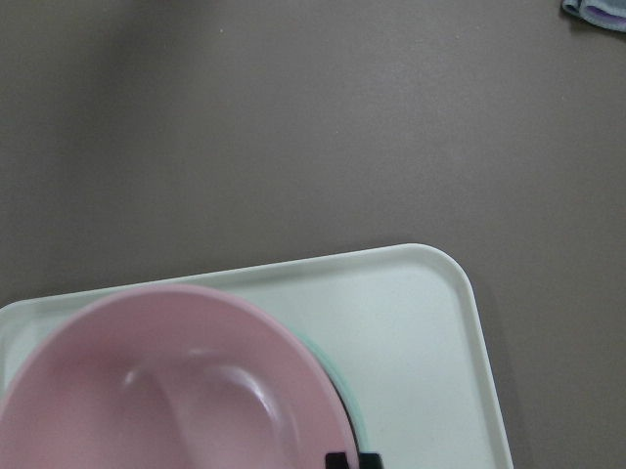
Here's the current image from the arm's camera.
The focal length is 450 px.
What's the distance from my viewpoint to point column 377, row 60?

32.6 cm.

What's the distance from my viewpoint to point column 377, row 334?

27.5 cm.

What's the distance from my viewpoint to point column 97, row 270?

29.7 cm.

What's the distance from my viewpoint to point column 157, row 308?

19.8 cm.

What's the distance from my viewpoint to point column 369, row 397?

26.6 cm.

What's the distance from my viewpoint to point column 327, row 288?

28.4 cm.

